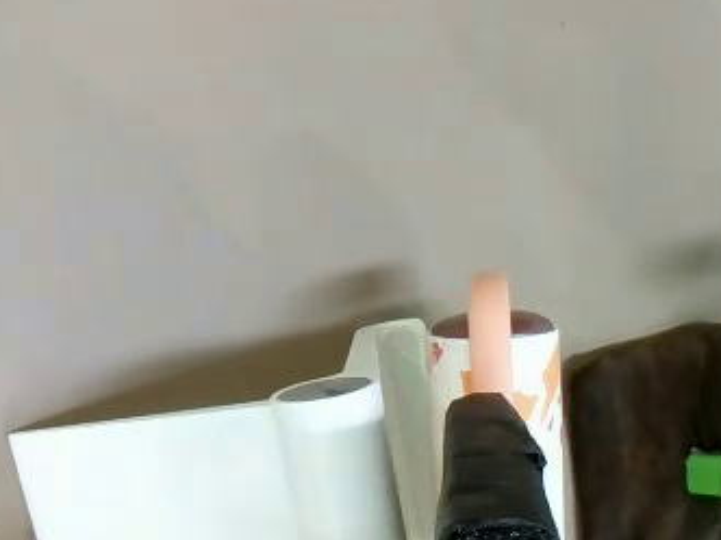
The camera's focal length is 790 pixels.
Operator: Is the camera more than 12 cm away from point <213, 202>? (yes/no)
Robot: Yes.
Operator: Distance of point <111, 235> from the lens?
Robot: 23.0 cm.
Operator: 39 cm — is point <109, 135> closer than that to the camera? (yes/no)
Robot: Yes.
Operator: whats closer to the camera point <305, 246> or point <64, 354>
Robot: Point <64, 354>.
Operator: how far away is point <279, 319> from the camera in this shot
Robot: 26.2 cm.
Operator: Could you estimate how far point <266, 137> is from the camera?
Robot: 26.1 cm.
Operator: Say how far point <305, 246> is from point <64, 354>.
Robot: 8.9 cm.
